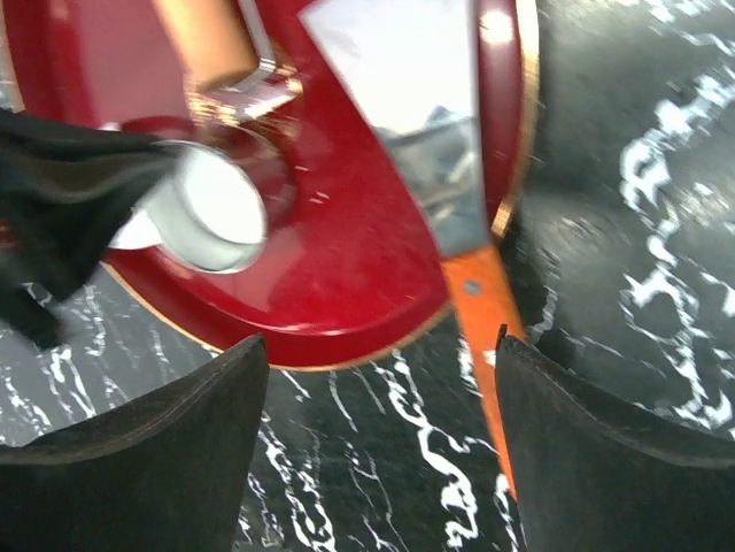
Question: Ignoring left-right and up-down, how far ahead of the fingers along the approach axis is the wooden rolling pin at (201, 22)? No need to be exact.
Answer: About 0.15 meters, forward only.

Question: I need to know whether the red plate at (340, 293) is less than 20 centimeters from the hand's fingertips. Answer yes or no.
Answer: Yes

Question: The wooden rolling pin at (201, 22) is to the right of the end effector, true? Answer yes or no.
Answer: No

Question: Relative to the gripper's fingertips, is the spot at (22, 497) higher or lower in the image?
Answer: The spot at (22, 497) is lower in the image.

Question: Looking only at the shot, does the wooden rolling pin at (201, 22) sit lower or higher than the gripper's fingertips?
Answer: In the shot, the wooden rolling pin at (201, 22) appears higher than the gripper's fingertips.

